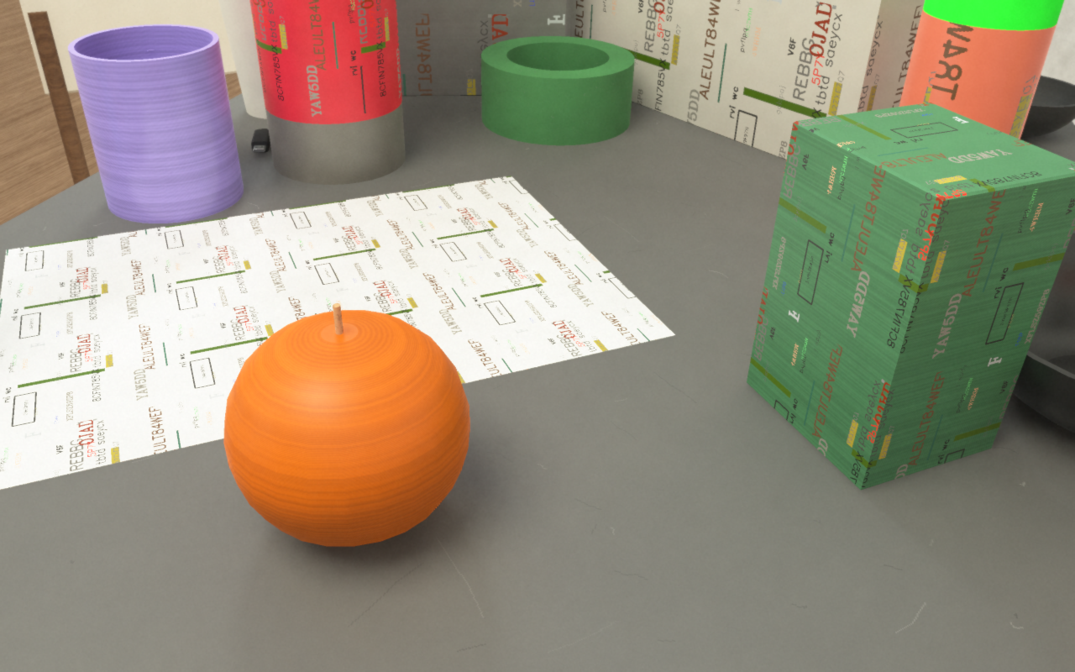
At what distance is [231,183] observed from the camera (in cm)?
54.2

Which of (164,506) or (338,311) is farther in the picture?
(164,506)

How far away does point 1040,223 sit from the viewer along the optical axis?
0.30 meters

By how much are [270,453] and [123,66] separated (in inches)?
11.91

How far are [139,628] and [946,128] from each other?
1.069 ft

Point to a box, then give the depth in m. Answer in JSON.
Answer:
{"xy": [906, 284], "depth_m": 0.299}

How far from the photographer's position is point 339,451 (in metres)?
0.27

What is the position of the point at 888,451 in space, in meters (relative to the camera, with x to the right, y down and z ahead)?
(0.131, 0.043, 0.336)

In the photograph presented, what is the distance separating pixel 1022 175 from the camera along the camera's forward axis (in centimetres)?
29.4

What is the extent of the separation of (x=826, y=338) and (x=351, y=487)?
0.19 m

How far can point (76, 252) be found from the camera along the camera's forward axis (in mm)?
491

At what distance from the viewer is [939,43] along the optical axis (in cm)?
48.6

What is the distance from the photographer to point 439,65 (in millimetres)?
719

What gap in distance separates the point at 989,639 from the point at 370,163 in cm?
43.7

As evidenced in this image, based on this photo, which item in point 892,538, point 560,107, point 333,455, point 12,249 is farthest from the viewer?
point 560,107

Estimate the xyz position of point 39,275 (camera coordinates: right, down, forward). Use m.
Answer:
(-0.259, -0.031, 0.468)

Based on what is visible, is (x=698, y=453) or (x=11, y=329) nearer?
(x=698, y=453)

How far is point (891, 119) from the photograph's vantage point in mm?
339
